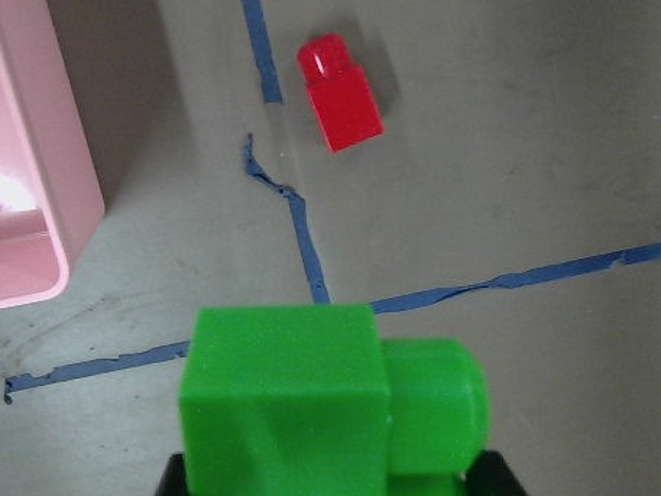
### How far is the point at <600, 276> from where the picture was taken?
Around 41.8 centimeters.

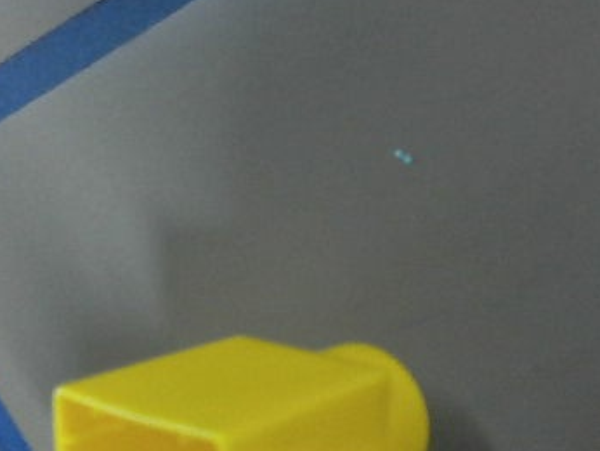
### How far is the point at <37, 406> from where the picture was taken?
Around 18.3 centimeters.

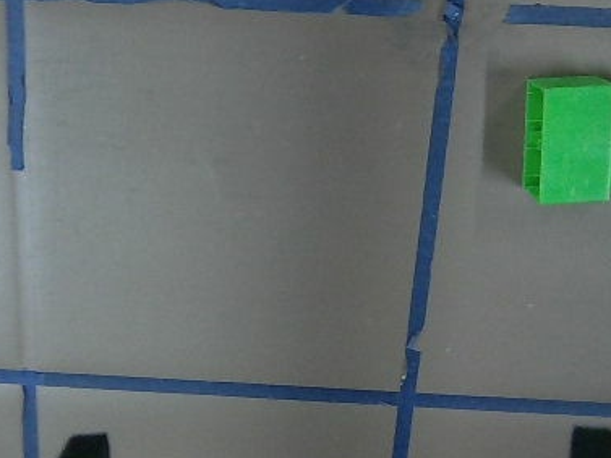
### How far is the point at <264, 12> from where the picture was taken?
Around 40.1 centimeters.

